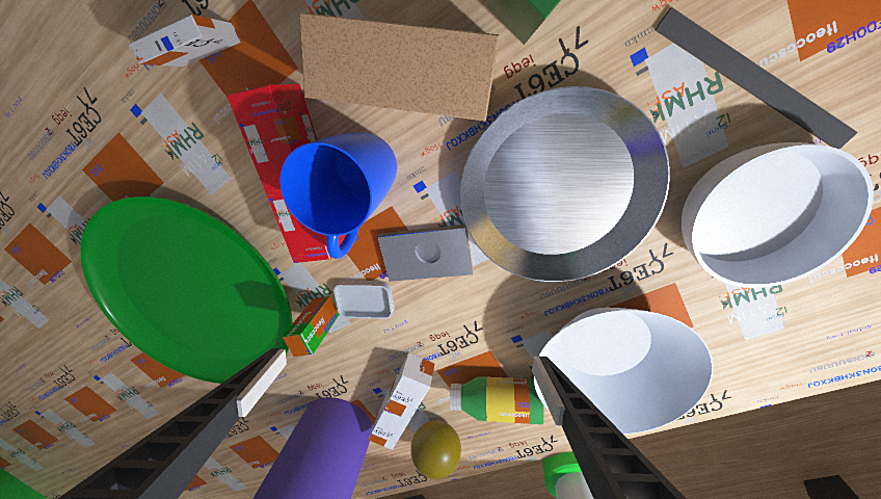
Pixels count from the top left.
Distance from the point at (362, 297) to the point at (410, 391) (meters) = 0.12
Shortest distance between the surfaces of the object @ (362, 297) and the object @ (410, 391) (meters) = 0.06
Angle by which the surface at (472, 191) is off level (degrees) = 44
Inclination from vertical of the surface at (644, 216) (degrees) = 46
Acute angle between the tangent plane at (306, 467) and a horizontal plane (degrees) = 89
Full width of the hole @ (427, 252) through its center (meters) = 0.03
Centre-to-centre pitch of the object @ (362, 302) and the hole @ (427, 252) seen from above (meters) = 0.10
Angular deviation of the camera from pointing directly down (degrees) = 27
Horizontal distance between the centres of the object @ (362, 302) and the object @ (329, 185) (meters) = 0.16
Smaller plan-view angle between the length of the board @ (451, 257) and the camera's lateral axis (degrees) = 10
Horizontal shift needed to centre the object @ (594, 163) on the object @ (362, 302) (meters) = 0.24
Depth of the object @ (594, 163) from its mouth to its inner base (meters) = 0.02
